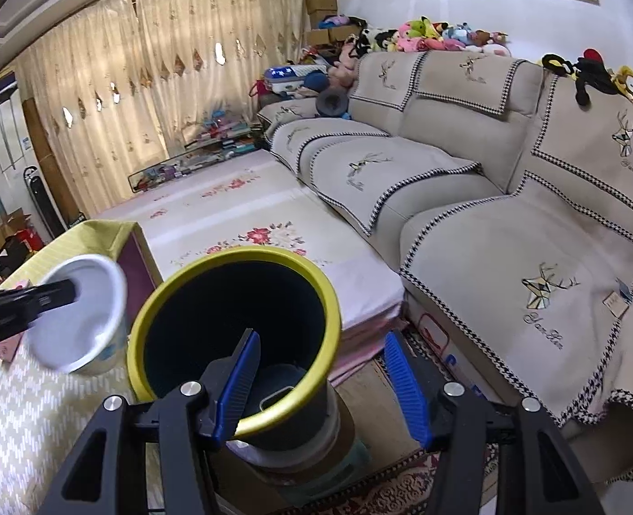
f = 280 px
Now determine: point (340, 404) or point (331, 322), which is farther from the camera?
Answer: point (340, 404)
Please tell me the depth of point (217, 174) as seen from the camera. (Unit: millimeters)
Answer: 2032 mm
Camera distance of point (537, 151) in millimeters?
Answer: 728 mm
